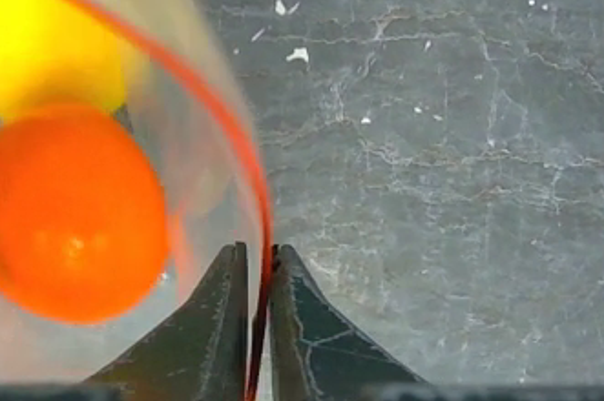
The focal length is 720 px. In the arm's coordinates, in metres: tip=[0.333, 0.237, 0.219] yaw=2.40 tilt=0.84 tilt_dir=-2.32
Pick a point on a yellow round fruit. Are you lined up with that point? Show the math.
Yellow round fruit: at (30, 51)
Spot straight below the gripper: (257, 188)
Error right in the image ~ -0.083 m
Error up in the image ~ 0.057 m
Image right, in the arm's axes = (cos(yaw), sin(yaw)) = (cos(2.40), sin(2.40)) = (-0.737, 0.675)
Image up, in the arm's axes = (-sin(yaw), cos(yaw)) = (-0.675, -0.737)
Move = error right * image right + error up * image up = -0.083 * (-0.737, 0.675) + 0.057 * (-0.675, -0.737) = (0.023, -0.098) m
New position = tip + move = (0.333, 0.237) + (0.023, -0.098) = (0.356, 0.139) m
Distance to move = sqrt(0.023**2 + (-0.098)**2) = 0.101 m
Lined up (within 0.02 m)? 0.101 >= 0.02, so no
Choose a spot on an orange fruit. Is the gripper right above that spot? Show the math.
Orange fruit: at (66, 199)
Spot straight below the gripper: (257, 188)
Error right in the image ~ -0.061 m
Error up in the image ~ 0.005 m
Image right, in the arm's axes = (cos(yaw), sin(yaw)) = (cos(2.40), sin(2.40)) = (-0.737, 0.675)
Image up, in the arm's axes = (-sin(yaw), cos(yaw)) = (-0.675, -0.737)
Move = error right * image right + error up * image up = -0.061 * (-0.737, 0.675) + 0.005 * (-0.675, -0.737) = (0.042, -0.045) m
New position = tip + move = (0.333, 0.237) + (0.042, -0.045) = (0.375, 0.192) m
Distance to move = sqrt(0.042**2 + (-0.045)**2) = 0.062 m
Lined up (within 0.02 m)? 0.062 >= 0.02, so no
